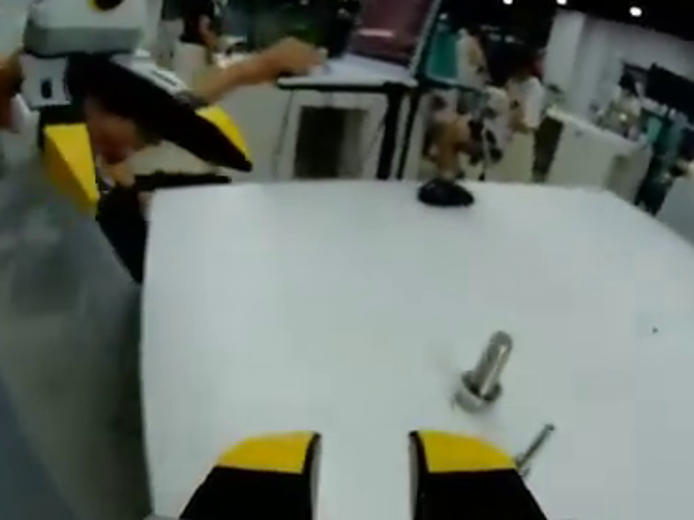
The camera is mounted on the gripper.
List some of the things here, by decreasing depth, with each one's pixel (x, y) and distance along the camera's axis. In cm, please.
1. black computer mouse: [438, 191], 64.2 cm
2. silver metal bolt: [479, 386], 29.4 cm

